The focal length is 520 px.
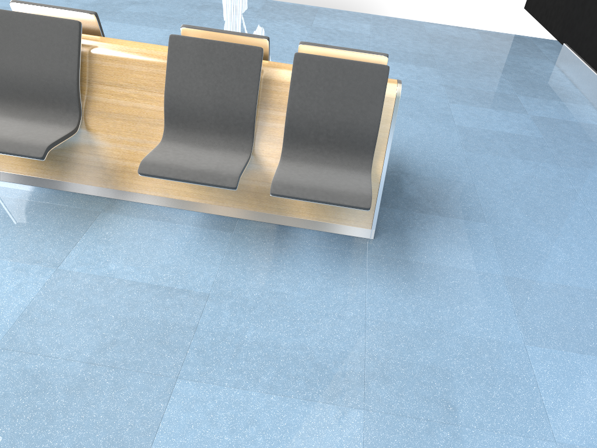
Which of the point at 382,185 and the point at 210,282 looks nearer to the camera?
the point at 210,282

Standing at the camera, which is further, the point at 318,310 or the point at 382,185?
the point at 382,185

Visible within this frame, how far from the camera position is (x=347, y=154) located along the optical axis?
2770mm

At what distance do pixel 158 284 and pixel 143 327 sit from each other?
27 centimetres

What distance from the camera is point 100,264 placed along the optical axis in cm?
251

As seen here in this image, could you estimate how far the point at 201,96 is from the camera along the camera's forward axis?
2.71 metres

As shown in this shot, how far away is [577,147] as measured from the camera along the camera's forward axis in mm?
4258

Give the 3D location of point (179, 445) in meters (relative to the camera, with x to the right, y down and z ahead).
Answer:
(-0.41, 0.77, 1.80)

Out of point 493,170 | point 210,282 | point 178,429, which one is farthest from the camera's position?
point 493,170

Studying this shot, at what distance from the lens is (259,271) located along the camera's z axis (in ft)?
8.50

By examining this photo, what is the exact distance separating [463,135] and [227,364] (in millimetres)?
2982

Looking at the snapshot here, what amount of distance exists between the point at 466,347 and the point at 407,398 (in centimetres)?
43

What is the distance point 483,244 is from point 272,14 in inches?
191

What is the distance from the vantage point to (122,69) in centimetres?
278

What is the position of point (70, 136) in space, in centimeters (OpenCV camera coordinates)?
(-122, -47, 277)

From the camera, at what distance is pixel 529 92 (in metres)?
5.26

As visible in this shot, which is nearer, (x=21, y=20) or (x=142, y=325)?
(x=142, y=325)

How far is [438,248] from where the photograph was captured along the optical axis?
291 centimetres

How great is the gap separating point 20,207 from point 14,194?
147mm

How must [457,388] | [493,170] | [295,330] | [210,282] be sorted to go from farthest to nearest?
[493,170] → [210,282] → [295,330] → [457,388]

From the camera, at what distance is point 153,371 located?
6.70ft

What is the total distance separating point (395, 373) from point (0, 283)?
1796 millimetres

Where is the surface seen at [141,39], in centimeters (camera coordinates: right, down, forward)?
(-162, -190, 533)
